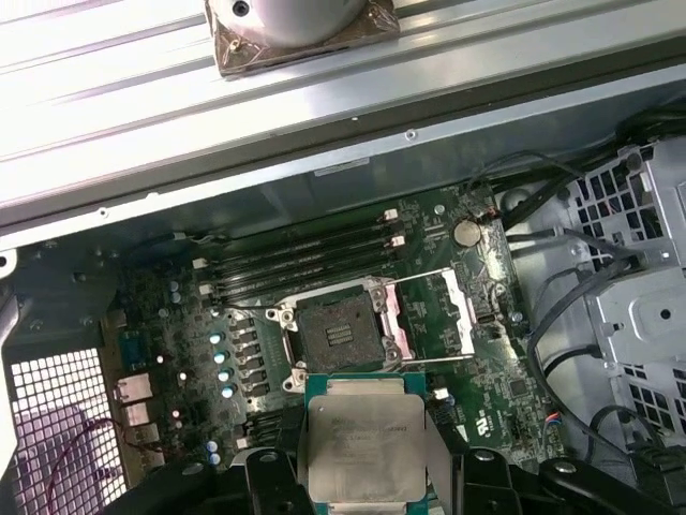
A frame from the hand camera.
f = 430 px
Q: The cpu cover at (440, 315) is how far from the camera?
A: 12.8 in
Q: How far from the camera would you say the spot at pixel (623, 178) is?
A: 10.8 in
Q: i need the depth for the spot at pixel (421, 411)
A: 6.1 in
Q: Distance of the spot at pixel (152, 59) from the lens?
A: 14.6 in
